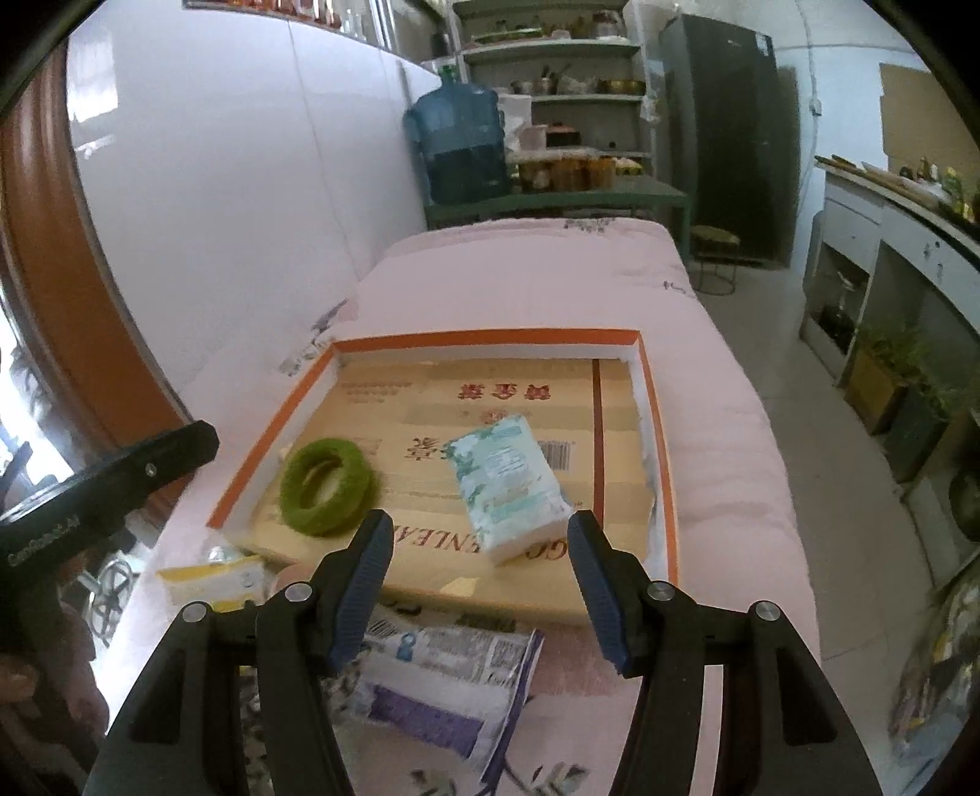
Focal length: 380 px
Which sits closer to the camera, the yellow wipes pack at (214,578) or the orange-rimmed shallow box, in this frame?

Closer: the yellow wipes pack

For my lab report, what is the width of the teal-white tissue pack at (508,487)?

Looks like 5.1 cm.

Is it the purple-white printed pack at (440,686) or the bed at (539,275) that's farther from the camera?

I'd go with the bed.

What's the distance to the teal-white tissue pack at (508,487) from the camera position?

Approximately 20.2 cm.

